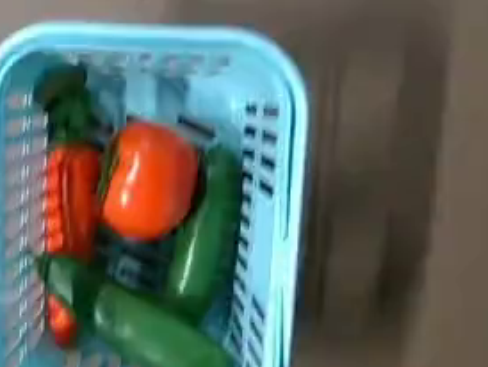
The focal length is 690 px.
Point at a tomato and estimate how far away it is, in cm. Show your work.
Pixel: (150, 186)
Edge pixels: (139, 239), (161, 127)
Apparent size = sqrt((161 - 139)^2 + (239 - 127)^2) = 114 px
Actual size: about 8.3 cm
Depth = focal length * actual size / apparent size = 690 * 8.3 / 114 = 50.2 cm
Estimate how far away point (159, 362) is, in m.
0.50
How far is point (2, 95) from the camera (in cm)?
42.0
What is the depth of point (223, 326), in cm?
57.1
